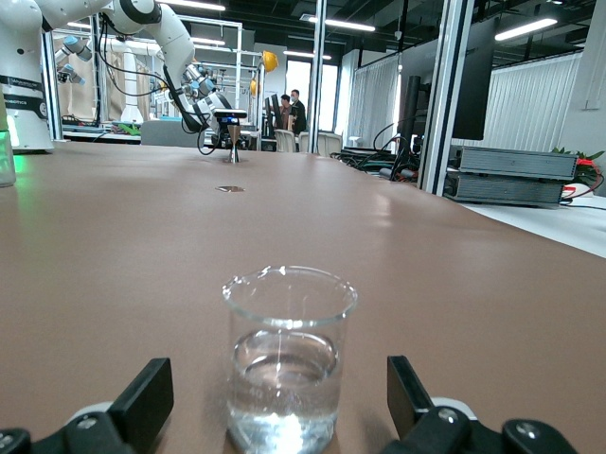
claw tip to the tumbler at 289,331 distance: 3.8 centimeters.
